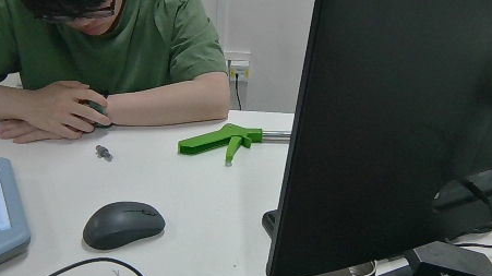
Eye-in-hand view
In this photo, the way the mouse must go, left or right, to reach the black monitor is right.
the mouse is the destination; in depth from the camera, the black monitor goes farther
